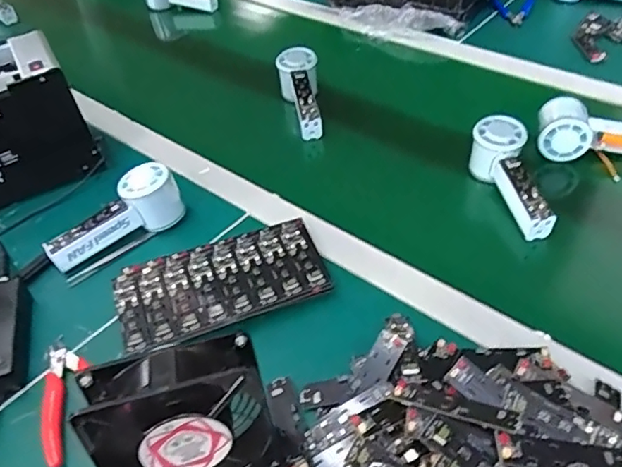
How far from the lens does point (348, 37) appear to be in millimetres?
1002

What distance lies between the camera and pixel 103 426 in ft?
1.147

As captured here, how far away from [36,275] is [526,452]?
1.635 feet

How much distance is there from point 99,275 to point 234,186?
0.626ft

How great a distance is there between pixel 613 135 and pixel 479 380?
0.409 m

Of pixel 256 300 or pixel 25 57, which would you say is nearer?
pixel 256 300

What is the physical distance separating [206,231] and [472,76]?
657 mm

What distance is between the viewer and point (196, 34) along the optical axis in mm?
1162

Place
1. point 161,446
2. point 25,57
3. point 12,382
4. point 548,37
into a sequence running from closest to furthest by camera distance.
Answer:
point 161,446 < point 12,382 < point 25,57 < point 548,37

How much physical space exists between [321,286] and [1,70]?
475 mm

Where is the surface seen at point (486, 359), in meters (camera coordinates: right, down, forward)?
(0.150, 0.108, 0.469)

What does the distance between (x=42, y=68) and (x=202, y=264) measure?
0.301 meters

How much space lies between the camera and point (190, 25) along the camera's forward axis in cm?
113.1

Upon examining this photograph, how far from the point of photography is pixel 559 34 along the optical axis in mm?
933

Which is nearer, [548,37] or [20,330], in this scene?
[20,330]

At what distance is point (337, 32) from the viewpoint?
1.009m

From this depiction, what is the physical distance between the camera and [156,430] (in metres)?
0.357

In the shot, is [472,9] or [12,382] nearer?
[12,382]

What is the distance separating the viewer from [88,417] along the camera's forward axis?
0.336 meters

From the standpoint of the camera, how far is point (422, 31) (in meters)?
0.919

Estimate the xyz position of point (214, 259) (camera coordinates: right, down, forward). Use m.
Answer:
(-0.099, 0.026, 0.557)

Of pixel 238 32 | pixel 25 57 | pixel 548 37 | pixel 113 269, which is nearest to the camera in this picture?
pixel 113 269

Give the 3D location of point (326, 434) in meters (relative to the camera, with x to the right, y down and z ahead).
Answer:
(0.012, 0.158, 0.431)
